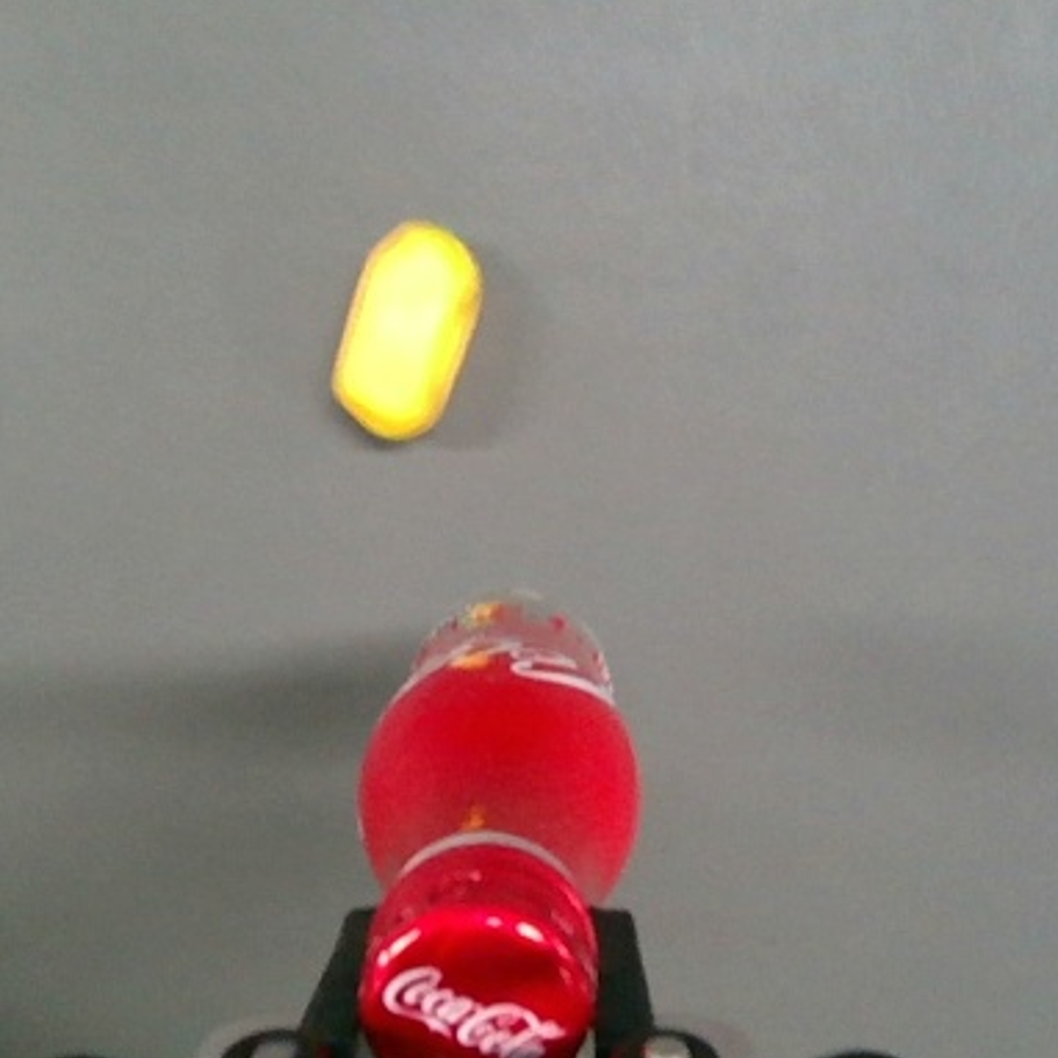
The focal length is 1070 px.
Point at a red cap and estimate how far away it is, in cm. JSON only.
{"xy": [480, 984], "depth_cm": 12.0}
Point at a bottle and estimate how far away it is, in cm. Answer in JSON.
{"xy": [497, 776], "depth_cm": 17.0}
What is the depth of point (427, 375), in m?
0.41
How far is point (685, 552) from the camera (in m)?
0.47
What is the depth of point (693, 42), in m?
0.42
